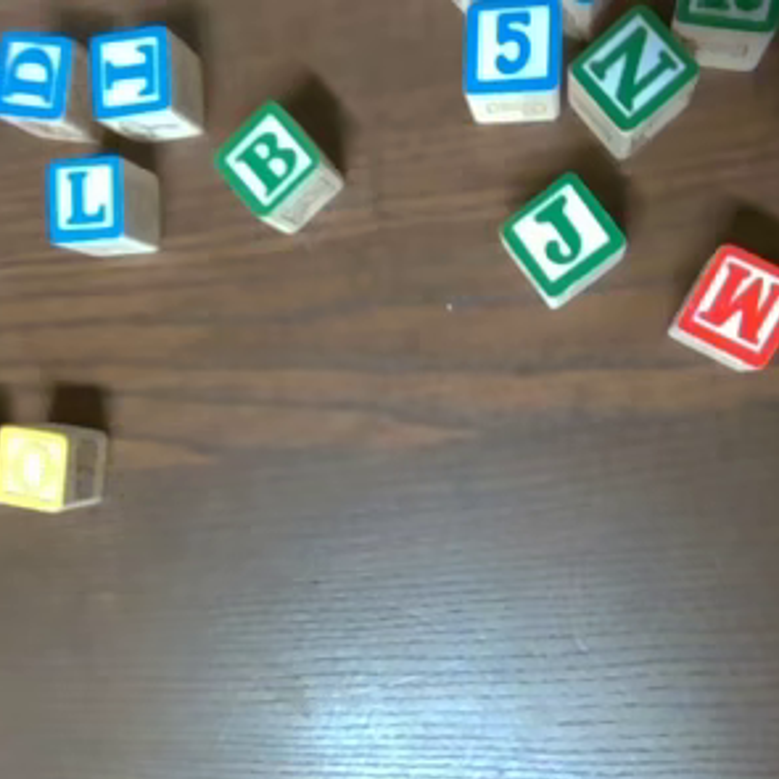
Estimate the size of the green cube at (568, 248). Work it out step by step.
Physical size ≈ 3.3 cm
Edge pixels: (531, 201), (595, 281)
Size in the image = √((595 − 531)² + (281 − 201)²) = 102 px
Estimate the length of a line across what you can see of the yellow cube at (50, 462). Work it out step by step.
Physical size ≈ 3.2 cm
Edge pixels: (50, 426), (50, 510)
Size in the image = 510 − 426 = 84 px
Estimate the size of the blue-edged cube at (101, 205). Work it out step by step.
Physical size ≈ 4.0 cm
Edge pixels: (46, 205), (157, 205)
Size in the image = 157 − 46 = 111 px
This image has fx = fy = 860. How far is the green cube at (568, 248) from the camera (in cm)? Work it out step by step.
Distance = focal length × physical size / size in the image = 860 × 3.3 / 102 = 27.8 cm
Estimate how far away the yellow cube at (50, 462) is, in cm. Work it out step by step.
Distance = focal length × physical size / size in the image = 860 × 3.2 / 84 = 32.8 cm
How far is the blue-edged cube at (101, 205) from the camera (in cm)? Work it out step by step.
Distance = focal length × physical size / size in the image = 860 × 4.0 / 111 = 31.0 cm
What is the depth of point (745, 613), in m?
0.299
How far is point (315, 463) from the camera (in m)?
0.332
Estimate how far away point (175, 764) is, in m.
0.358
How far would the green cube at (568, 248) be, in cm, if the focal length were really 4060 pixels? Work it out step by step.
Distance = focal length × physical size / size in the image = 4060 × 3.3 / 102 = 131.4 cm
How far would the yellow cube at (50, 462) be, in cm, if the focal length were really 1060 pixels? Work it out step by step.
Distance = focal length × physical size / size in the image = 1060 × 3.2 / 84 = 40.4 cm
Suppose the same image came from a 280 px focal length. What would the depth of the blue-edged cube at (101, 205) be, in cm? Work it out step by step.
Distance = focal length × physical size / size in the image = 280 × 4.0 / 111 = 10.1 cm
